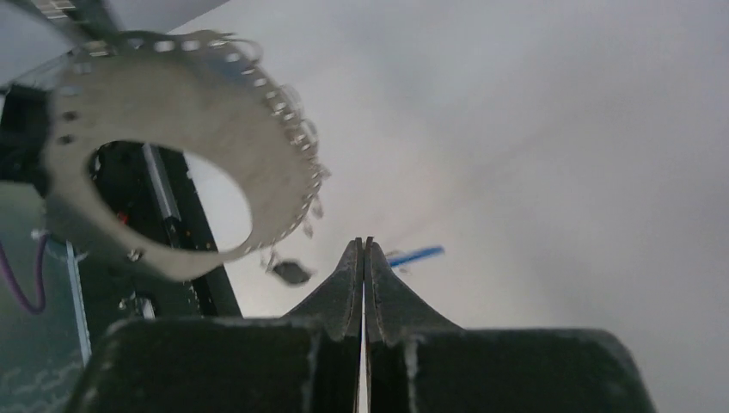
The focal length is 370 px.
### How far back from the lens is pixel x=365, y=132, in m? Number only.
0.429

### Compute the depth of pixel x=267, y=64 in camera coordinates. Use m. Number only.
0.496

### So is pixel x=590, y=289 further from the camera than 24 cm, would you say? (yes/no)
yes

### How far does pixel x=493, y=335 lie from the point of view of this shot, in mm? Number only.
33

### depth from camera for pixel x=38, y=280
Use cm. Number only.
41.1

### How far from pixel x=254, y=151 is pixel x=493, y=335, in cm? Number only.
16.3

